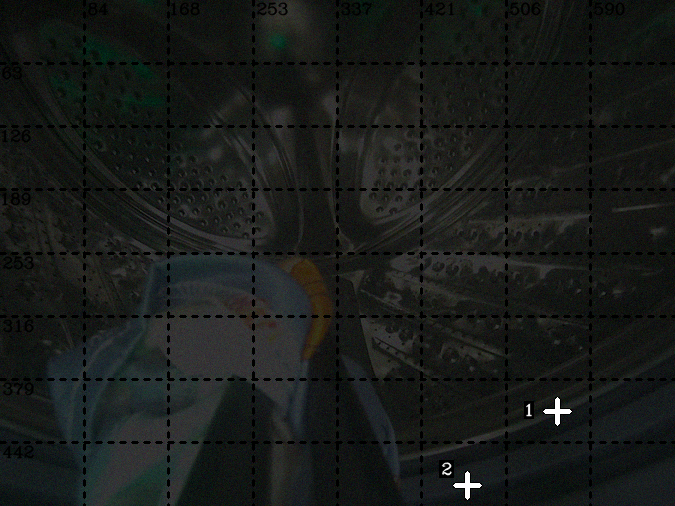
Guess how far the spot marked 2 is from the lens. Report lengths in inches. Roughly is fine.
6
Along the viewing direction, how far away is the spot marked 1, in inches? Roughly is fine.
6
